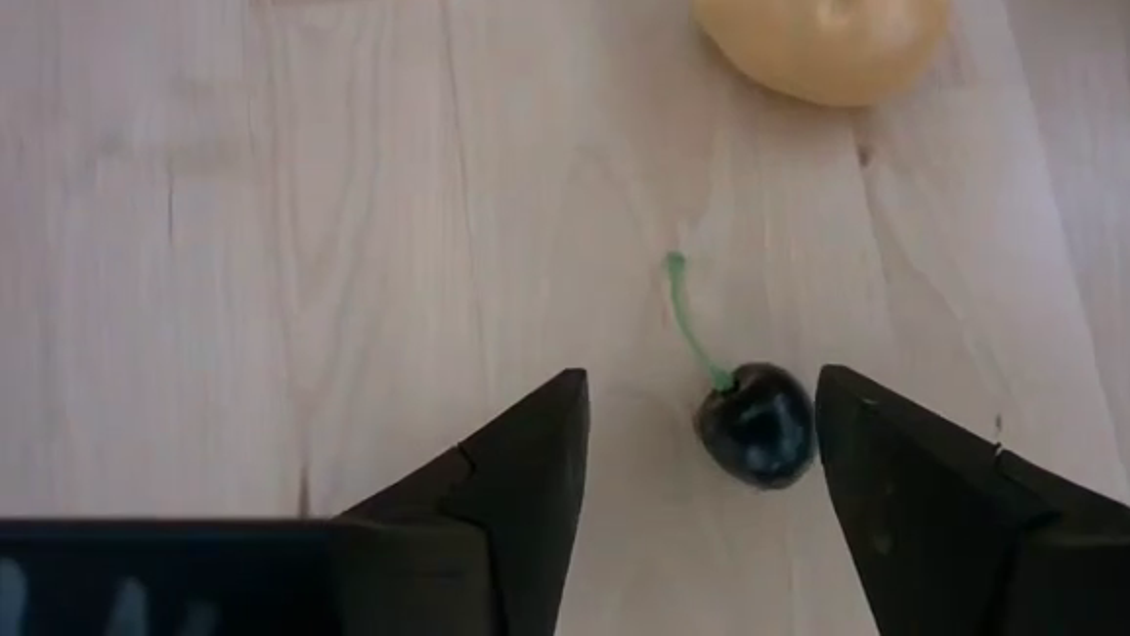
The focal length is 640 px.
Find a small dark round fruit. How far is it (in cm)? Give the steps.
Position in the image: (753, 419)
Edges: (723, 467), (802, 388)
Size in the image = sqrt((802 - 723)^2 + (467 - 388)^2) = 112 px
Actual size: about 2.3 cm
Distance from the camera = focal length * actual size / size in the image = 640 * 2.3 / 112 = 13.1 cm
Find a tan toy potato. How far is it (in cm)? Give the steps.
Position in the image: (824, 2)
Edges: (696, 18), (947, 18)
Size in the image = 947 - 696 = 251 px
Actual size: about 5.3 cm
Distance from the camera = focal length * actual size / size in the image = 640 * 5.3 / 251 = 13.5 cm
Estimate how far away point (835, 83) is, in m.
0.135
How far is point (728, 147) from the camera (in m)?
0.153
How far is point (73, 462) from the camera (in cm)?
13.2
